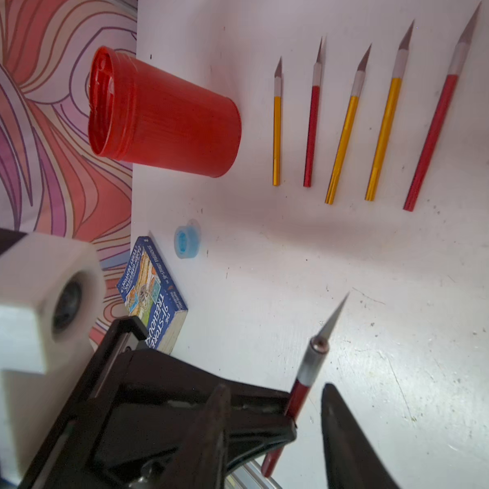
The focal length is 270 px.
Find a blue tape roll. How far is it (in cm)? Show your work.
Position in the image: (187, 239)
Edge pixels: (187, 225), (187, 258)
Size in pixels = 258 - 225 = 33 px
Physical size ~ 5.0 cm
Distance = focal length * physical size / size in pixels = 270 * 5.0 / 33 = 40.9 cm
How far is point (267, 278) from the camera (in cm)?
34.1
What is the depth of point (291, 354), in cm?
31.6
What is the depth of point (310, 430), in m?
0.300
